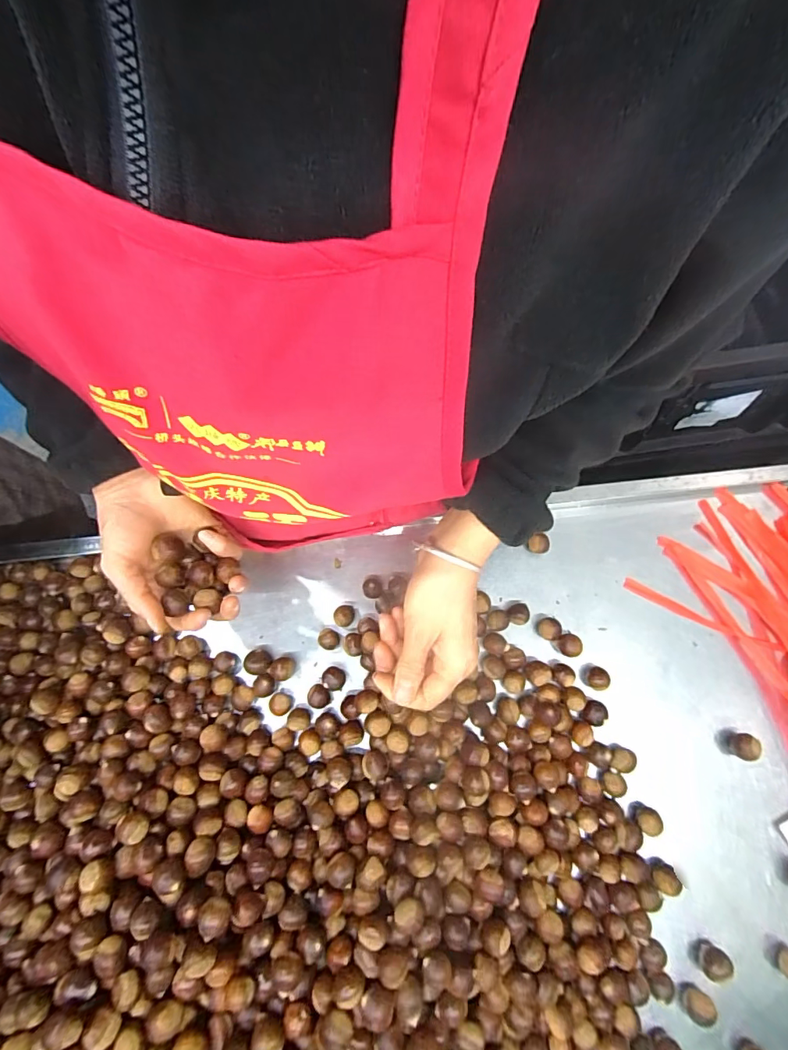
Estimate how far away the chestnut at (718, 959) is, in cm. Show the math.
Edge pixels: (699, 943), (731, 978)
Physical span ≈ 3.9 cm
Span in the image = √((731 − 699)² + (978 − 943)²) = 47 px
Focal length ≈ 470 px
Depth = focal length × physical span ÷ span in the image = 470 × 3.9 ÷ 47 = 39.0 cm
